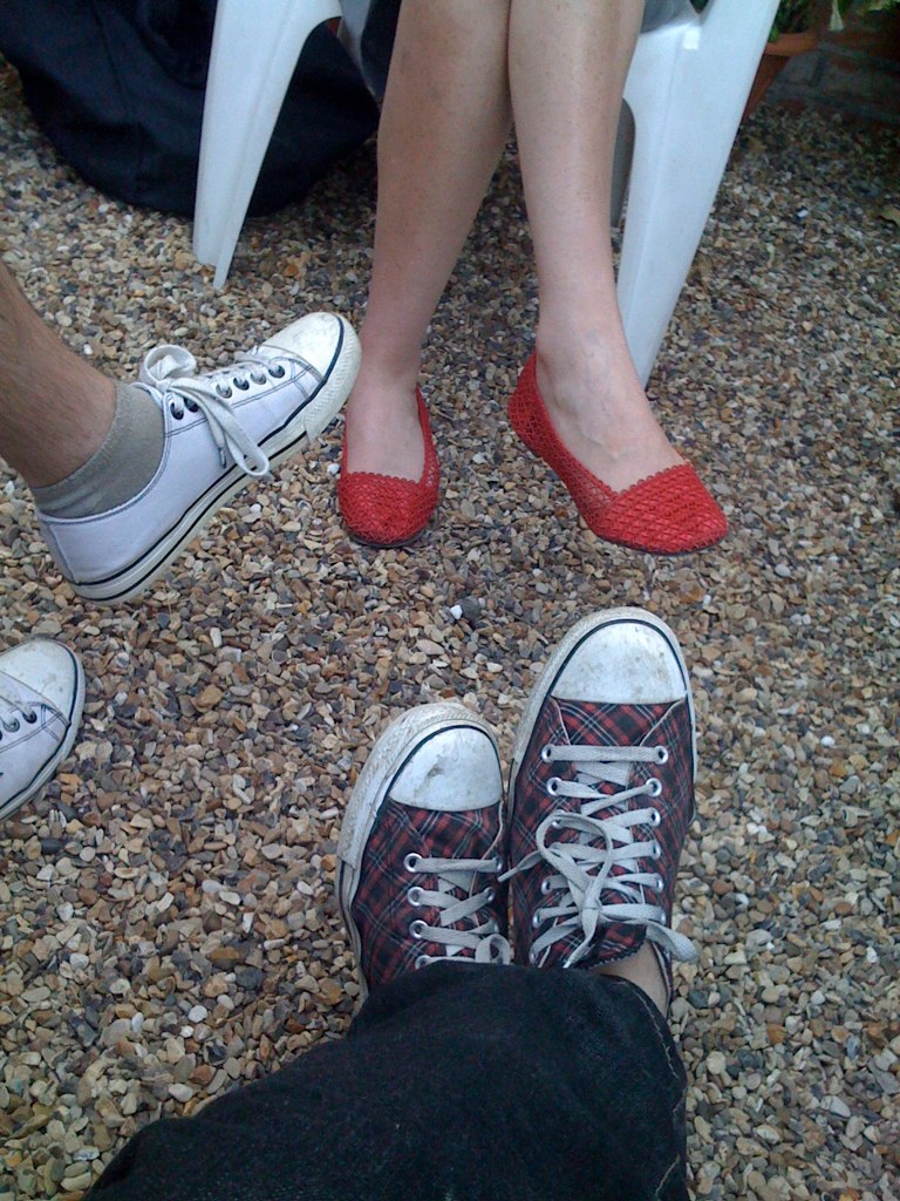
**Question:** Estimate the physical length of the white converse sneaker at column 208, row 449 from the picture. No need to be exact. Tell me briefly.
**Answer:** Around 291 millimeters, longest side.

**Question:** Can I get the width of the red flat shoe at column 634, row 508? No need to be exact. Tell me briefly.
**Answer:** 83 millimeters, roughly.

**Question:** Before I do anything, I need to know how wide the white converse sneaker at column 208, row 449 is. No need to be exact. Answer in a sentence.
**Answer:** I'd put it at 119 millimeters.

